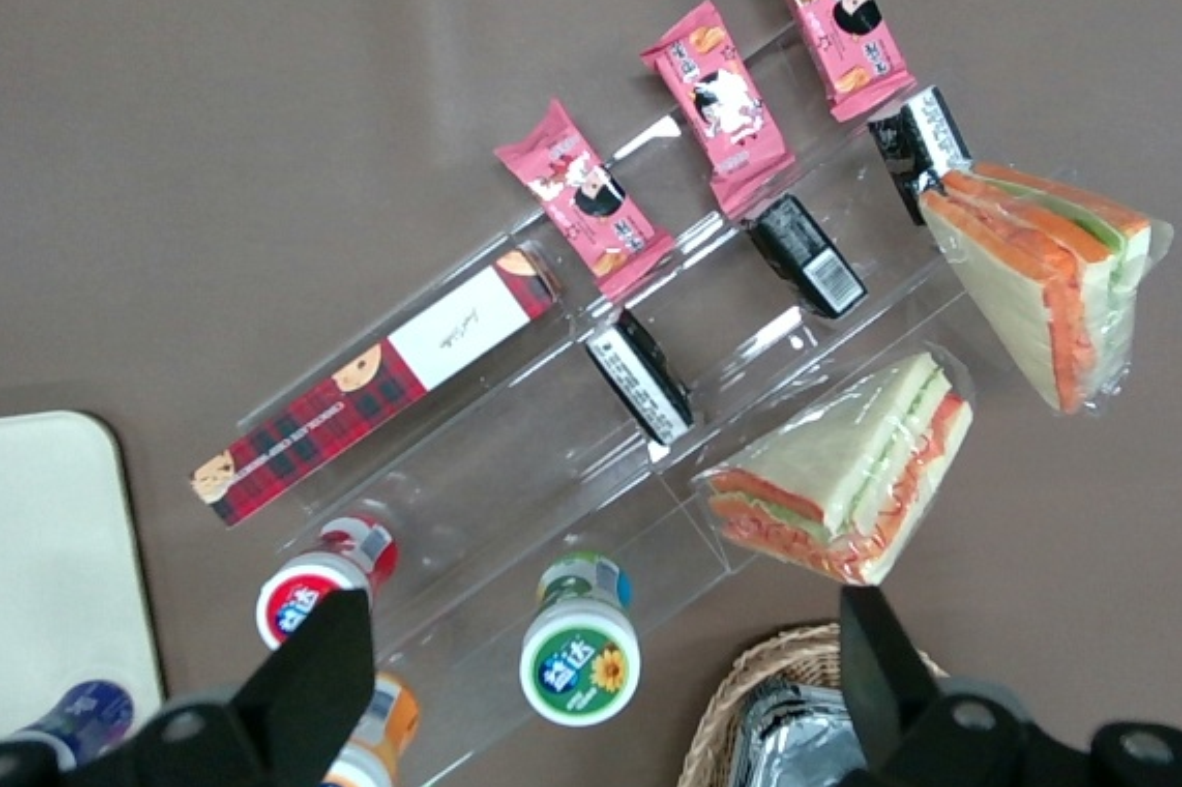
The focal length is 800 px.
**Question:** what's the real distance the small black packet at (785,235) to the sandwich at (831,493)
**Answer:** 15.5 centimeters

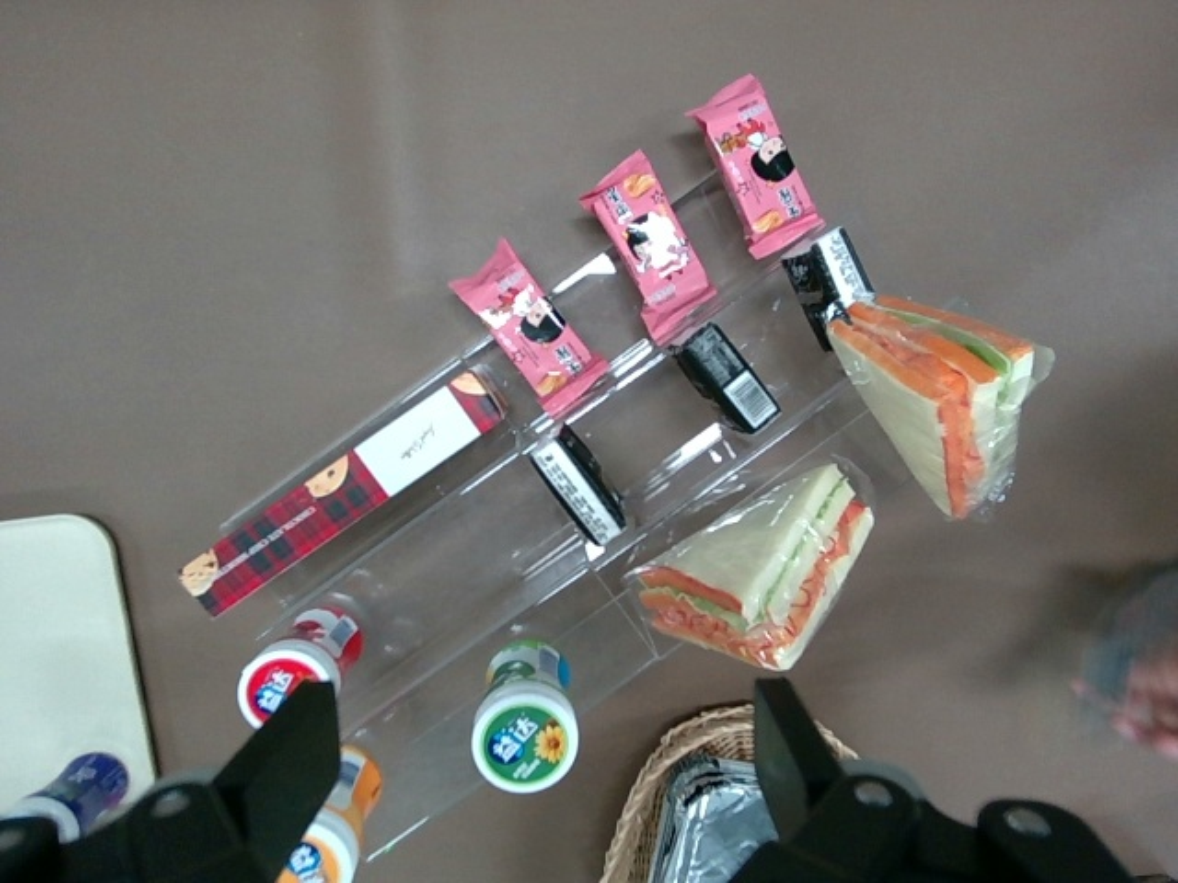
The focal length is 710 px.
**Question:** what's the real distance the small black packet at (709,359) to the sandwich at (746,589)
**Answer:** 15.5 centimeters

